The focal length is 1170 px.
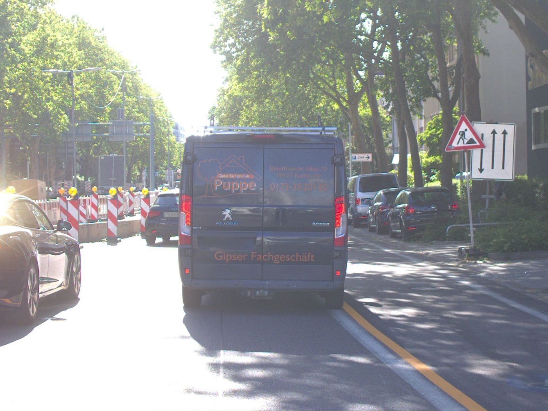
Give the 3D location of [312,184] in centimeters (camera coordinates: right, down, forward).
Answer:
(44, -25, 1350)

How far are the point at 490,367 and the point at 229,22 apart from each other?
57106 mm

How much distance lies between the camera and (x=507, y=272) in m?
21.1

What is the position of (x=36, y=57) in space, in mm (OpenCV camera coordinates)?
(-14414, -8902, 70924)

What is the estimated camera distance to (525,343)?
12.0m

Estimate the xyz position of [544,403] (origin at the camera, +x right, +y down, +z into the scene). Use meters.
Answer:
(1.98, 1.44, 8.63)

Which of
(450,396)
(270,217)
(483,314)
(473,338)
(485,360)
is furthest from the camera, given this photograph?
(483,314)

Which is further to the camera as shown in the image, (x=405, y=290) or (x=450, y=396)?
(x=405, y=290)

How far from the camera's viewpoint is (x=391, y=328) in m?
13.0

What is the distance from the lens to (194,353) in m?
10.6

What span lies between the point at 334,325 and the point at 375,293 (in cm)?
412

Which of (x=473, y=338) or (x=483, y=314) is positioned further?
(x=483, y=314)

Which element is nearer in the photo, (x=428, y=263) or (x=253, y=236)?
(x=253, y=236)

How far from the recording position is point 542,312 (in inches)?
594

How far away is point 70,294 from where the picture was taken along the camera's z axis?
1491 cm

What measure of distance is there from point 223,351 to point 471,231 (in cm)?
1977

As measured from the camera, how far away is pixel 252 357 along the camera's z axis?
34.5ft

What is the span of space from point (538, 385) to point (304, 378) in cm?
186

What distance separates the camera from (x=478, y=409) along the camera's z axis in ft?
27.0

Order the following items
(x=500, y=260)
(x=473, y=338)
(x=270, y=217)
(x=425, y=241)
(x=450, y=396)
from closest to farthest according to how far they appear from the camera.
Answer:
1. (x=450, y=396)
2. (x=473, y=338)
3. (x=270, y=217)
4. (x=500, y=260)
5. (x=425, y=241)

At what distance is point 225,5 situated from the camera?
65.7m

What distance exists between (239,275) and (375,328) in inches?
66.7

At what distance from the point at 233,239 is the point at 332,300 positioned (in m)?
1.56
